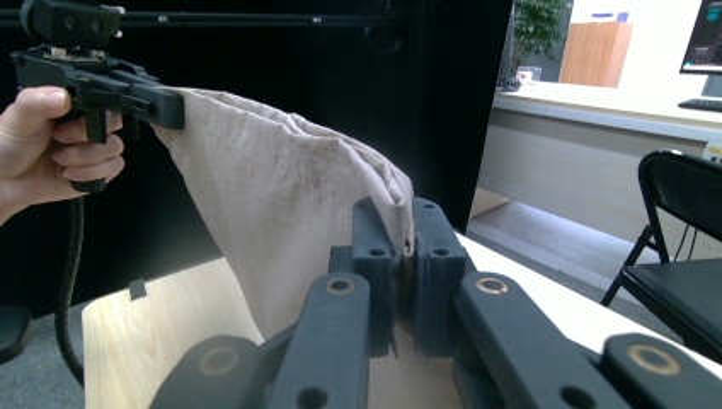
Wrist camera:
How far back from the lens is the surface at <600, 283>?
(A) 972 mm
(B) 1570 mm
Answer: (B)
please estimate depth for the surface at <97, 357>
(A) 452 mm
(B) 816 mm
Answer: (A)
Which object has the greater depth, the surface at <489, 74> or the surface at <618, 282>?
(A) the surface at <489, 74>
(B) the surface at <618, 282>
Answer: (A)
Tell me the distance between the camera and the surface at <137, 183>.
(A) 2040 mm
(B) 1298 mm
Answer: (B)
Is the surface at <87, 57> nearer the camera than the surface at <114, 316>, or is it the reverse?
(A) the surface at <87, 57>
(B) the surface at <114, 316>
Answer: (A)
